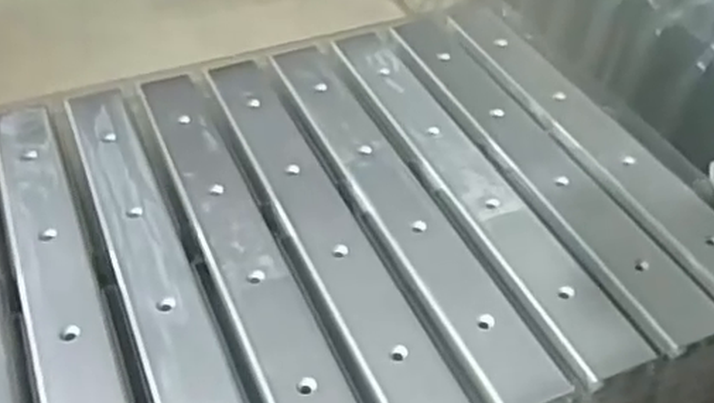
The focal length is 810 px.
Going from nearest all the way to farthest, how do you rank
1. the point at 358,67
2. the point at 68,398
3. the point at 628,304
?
the point at 68,398
the point at 628,304
the point at 358,67

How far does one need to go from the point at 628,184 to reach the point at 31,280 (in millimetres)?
274

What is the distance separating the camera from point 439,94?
1.438ft

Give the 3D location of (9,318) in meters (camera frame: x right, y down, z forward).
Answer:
(-0.139, 0.047, 0.323)

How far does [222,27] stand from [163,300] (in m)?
0.422

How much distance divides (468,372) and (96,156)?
8.24 inches

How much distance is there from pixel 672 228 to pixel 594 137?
66mm

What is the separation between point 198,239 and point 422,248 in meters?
0.099

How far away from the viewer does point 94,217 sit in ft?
1.205

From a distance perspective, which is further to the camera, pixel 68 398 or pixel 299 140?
pixel 299 140

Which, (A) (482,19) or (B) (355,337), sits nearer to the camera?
(B) (355,337)

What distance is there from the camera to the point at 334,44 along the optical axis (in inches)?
18.57

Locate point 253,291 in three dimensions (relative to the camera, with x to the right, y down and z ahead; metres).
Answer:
(-0.043, 0.038, 0.339)

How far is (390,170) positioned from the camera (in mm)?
394

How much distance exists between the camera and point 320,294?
33.8 centimetres

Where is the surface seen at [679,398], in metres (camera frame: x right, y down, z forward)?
(0.137, 0.083, 0.344)

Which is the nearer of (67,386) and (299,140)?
(67,386)

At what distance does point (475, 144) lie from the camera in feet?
1.335

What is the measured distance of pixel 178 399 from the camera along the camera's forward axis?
0.984 feet

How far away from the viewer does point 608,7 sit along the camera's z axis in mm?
495

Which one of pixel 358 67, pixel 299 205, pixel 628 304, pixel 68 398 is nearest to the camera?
pixel 68 398

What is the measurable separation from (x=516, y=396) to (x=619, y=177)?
0.457ft

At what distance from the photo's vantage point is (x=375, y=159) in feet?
1.311
